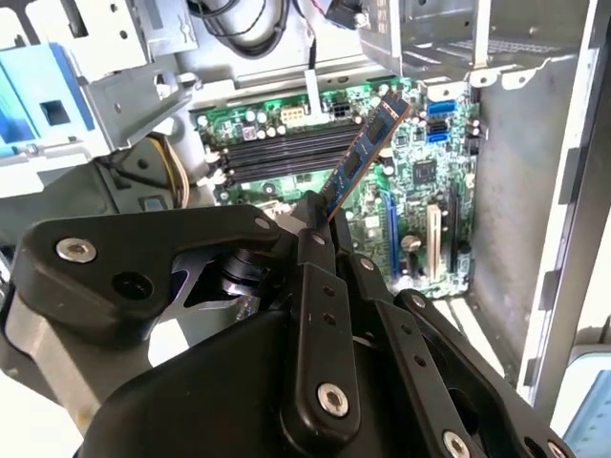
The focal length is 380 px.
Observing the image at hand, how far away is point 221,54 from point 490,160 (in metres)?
0.248

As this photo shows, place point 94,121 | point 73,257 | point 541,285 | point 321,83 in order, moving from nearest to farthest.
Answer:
point 73,257, point 94,121, point 541,285, point 321,83

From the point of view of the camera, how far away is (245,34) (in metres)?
0.307

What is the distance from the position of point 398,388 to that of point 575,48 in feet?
0.624

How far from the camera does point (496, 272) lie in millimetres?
353

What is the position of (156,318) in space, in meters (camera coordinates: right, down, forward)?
(-0.027, 0.016, 0.069)

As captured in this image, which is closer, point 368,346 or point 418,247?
point 368,346

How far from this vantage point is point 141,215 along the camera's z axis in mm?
87

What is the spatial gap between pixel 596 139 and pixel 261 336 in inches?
7.65

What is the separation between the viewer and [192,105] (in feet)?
1.083

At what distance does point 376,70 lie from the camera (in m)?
0.318

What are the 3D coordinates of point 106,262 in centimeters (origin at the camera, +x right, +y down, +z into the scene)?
(-3.7, 0.7, 7.1)

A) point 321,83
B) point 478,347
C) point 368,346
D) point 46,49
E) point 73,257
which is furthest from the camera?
point 478,347

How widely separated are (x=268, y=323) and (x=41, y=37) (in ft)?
0.574

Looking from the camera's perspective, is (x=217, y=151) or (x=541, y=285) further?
(x=217, y=151)

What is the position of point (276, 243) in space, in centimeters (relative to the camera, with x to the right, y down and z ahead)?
(-0.9, 0.5, 11.5)

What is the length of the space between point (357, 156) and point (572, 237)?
0.485 ft

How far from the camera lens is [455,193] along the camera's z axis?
0.363 m

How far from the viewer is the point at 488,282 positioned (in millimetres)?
374

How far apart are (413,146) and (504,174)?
0.079 meters

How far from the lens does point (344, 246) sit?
13.5 centimetres

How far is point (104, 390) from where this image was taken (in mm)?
60

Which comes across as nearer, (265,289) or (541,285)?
(265,289)
